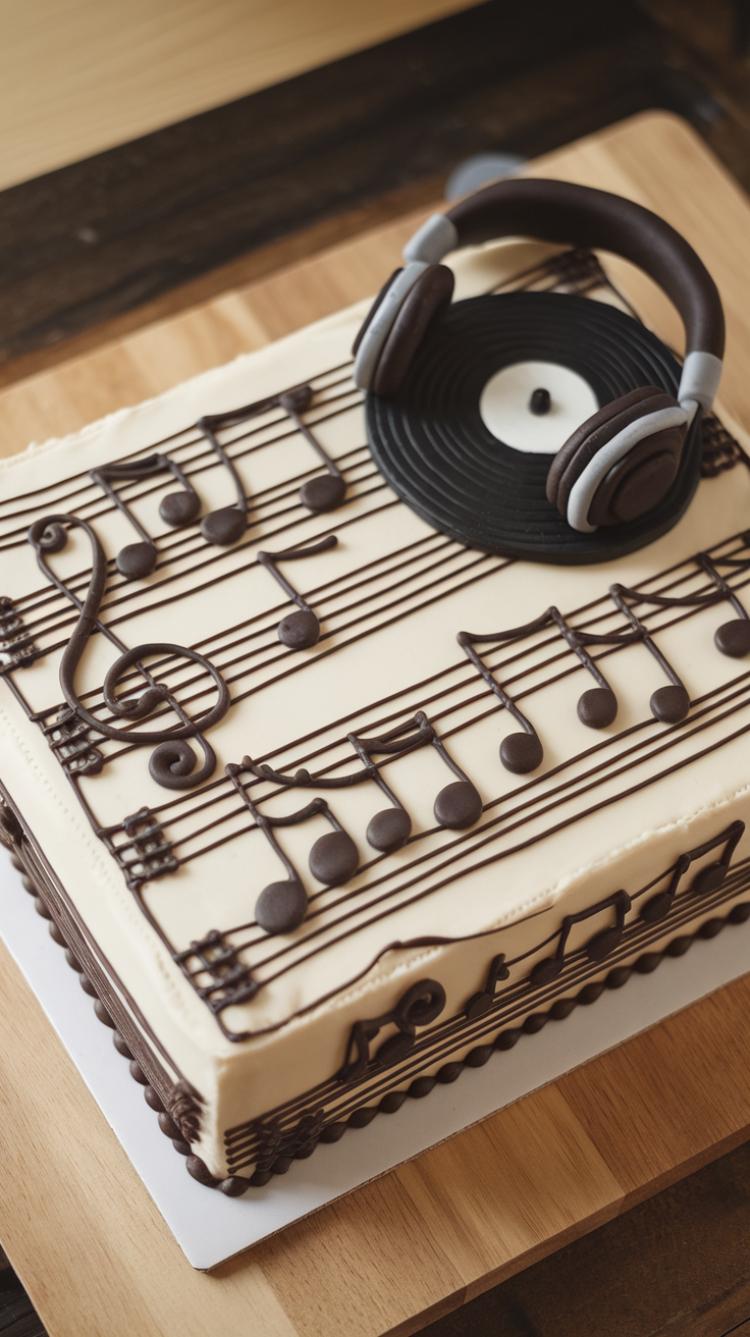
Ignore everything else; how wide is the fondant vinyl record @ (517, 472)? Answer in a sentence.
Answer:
Measured across, the fondant vinyl record @ (517, 472) comes to 11.4 centimeters.
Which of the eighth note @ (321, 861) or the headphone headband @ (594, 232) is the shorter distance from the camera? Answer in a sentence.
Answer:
Measured from the camera, the closer of the eighth note @ (321, 861) and the headphone headband @ (594, 232) is the eighth note.
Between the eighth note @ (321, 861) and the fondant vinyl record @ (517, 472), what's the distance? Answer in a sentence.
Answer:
As the crow flies, the eighth note @ (321, 861) to the fondant vinyl record @ (517, 472) is 16.7 centimeters.
